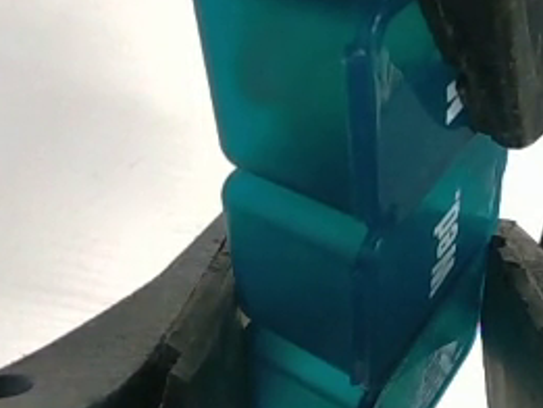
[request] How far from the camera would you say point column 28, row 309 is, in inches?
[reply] 11.5 in
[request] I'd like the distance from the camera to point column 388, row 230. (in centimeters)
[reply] 9.1 cm
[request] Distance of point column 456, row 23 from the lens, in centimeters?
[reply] 7.6 cm
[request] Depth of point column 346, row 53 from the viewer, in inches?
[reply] 3.0 in
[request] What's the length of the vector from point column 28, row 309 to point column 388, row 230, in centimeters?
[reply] 22.5 cm
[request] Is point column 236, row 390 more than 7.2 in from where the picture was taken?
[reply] nope
